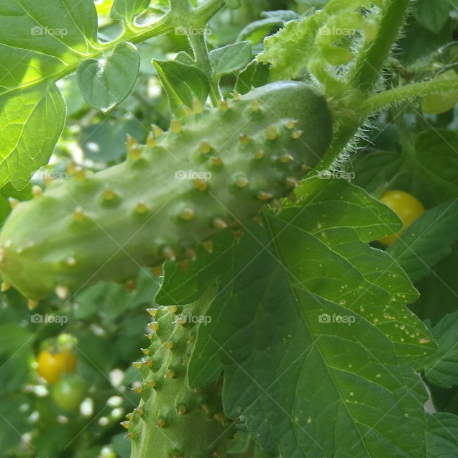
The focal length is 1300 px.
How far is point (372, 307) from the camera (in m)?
0.35
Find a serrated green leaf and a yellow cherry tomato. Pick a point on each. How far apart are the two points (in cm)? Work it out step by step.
Serrated green leaf: pixel (327, 359), depth ≈ 34.5 cm
Yellow cherry tomato: pixel (402, 211), depth ≈ 43.2 cm
Gap across the image ≈ 5.6 cm
Depth gap = 43.2 - 34.5 = 8.7 cm
Straight-line distance = √(gap across the image² + depth gap²) = √(5.6² + 8.7²) = 10.3 cm
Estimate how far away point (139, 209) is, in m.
0.32
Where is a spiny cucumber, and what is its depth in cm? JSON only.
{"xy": [165, 192], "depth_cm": 32.1}
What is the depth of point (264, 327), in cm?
35.0
